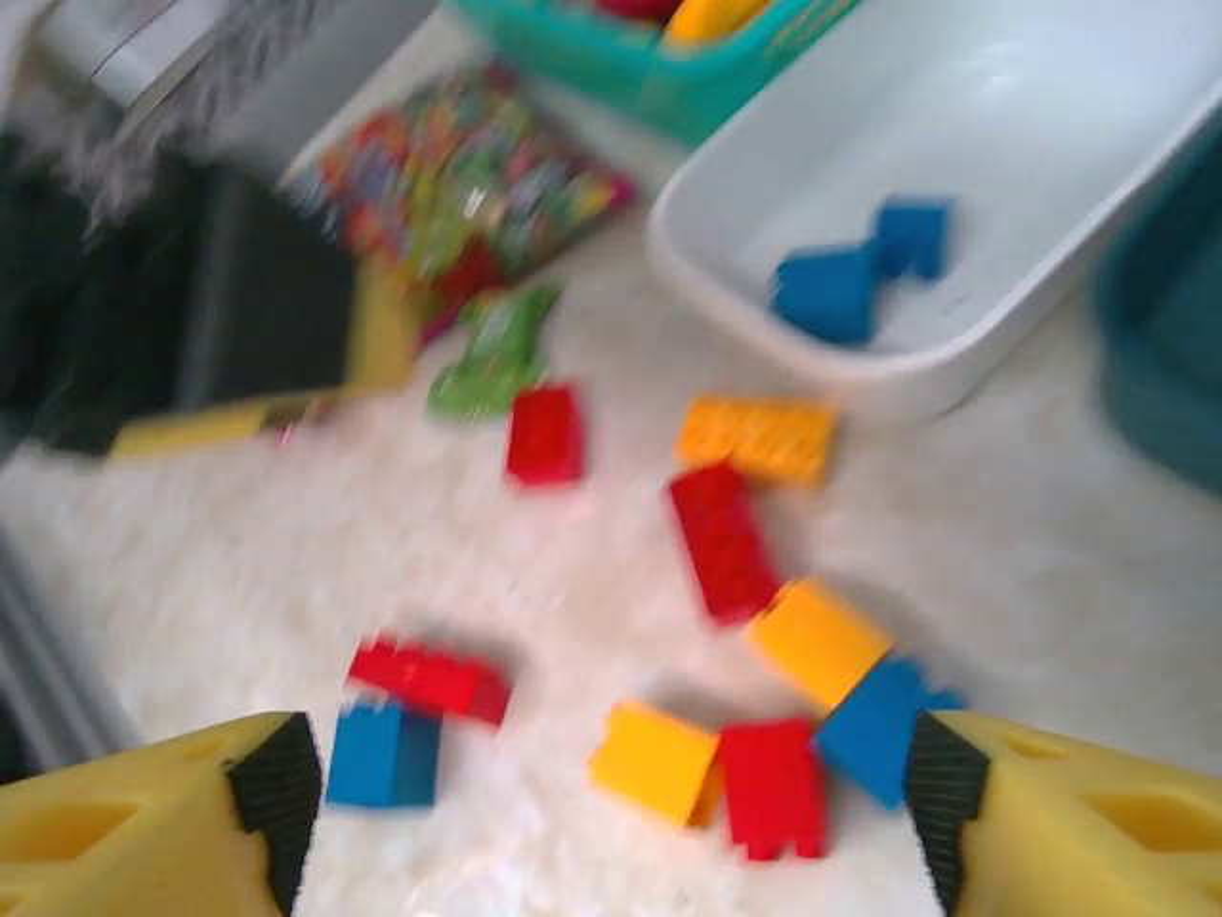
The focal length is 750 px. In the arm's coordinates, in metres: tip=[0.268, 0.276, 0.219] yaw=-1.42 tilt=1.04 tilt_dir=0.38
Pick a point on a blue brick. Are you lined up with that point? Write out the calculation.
Blue brick: at (863, 740)
Spot straight below the gripper: (813, 853)
Error right in the picture ≈ 0.021 m
Error up in the picture ≈ 0.031 m
Picture right, in the arm's axes = (cos(yaw), sin(yaw)) = (cos(-1.42), sin(-1.42)) = (0.150, -0.989)
Picture up, in the arm's axes = (-sin(yaw), cos(yaw)) = (0.989, 0.150)
Move = error right * picture right + error up * picture up = 0.021 * (0.150, -0.989) + 0.031 * (0.989, 0.150) = (0.034, -0.016) m
Target = tip + move = (0.268, 0.276) + (0.034, -0.016) = (0.302, 0.260) m
Length of the move = sqrt(0.034^2 + (-0.016)^2) = 0.038 m
Lined up (within 0.02 m)? 0.038 >= 0.02, so no
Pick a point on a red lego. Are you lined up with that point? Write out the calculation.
Red lego: at (770, 763)
Spot straight below the gripper: (813, 853)
Error right in the picture ≈ -0.010 m
Error up in the picture ≈ 0.027 m
Picture right, in the arm's axes = (cos(yaw), sin(yaw)) = (cos(-1.42), sin(-1.42)) = (0.150, -0.989)
Picture up, in the arm's axes = (-sin(yaw), cos(yaw)) = (0.989, 0.150)
Move = error right * picture right + error up * picture up = -0.010 * (0.150, -0.989) + 0.027 * (0.989, 0.150) = (0.025, 0.014) m
Target = tip + move = (0.268, 0.276) + (0.025, 0.014) = (0.293, 0.290) m
Length of the move = sqrt(0.025^2 + 0.014^2) = 0.029 m
Lined up (within 0.02 m)? 0.029 >= 0.02, so no
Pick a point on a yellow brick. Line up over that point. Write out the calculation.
Yellow brick: at (812, 635)
Spot straight below the gripper: (813, 853)
Error right in the picture ≈ 0.009 m
Error up in the picture ≈ 0.067 m
Picture right, in the arm's axes = (cos(yaw), sin(yaw)) = (cos(-1.42), sin(-1.42)) = (0.150, -0.989)
Picture up, in the arm's axes = (-sin(yaw), cos(yaw)) = (0.989, 0.150)
Move = error right * picture right + error up * picture up = 0.009 * (0.150, -0.989) + 0.067 * (0.989, 0.150) = (0.068, 0.001) m
Target = tip + move = (0.268, 0.276) + (0.068, 0.001) = (0.336, 0.277) m
Length of the move = sqrt(0.068^2 + 0.001^2) = 0.068 m
Lined up already (within 0.02 m)? 0.068 >= 0.02, so no
